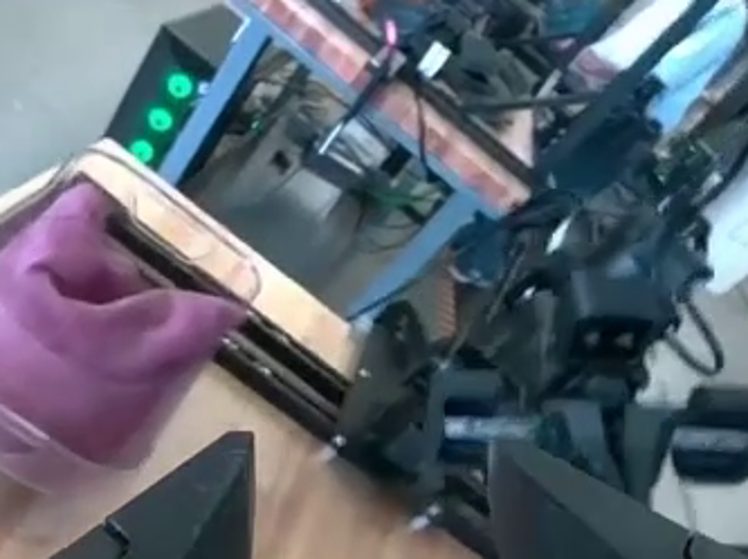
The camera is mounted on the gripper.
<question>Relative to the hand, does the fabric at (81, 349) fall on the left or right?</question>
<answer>left</answer>
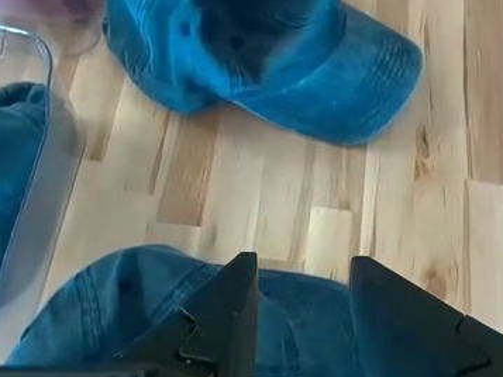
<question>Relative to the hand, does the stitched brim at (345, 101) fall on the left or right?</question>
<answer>right</answer>
